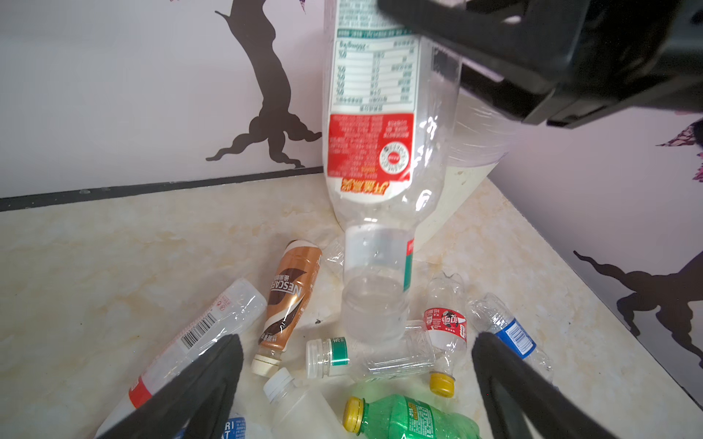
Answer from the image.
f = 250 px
fingers to the bottle seen at [399, 416] forward along the gripper's pointing direction: 83 mm
the blue label seen at [513, 336] L-R distance from jaws: Right by 235 mm
the bottle seen at [399, 416] offset left or right of the gripper: Right by 50 mm
the blue label seen at [513, 336] camera distance: 359 mm
